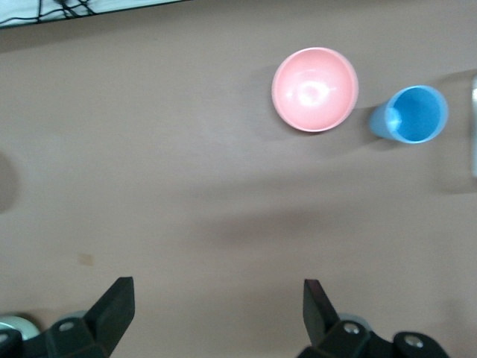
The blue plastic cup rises 11.0 centimeters from the table.
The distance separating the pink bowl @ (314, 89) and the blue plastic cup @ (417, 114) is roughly 17.1 centimeters.
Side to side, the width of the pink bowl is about 14.0 centimeters.
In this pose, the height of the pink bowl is 4.8 centimeters.
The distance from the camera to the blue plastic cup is 46.2 centimeters.
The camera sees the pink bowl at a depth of 51.1 centimeters.
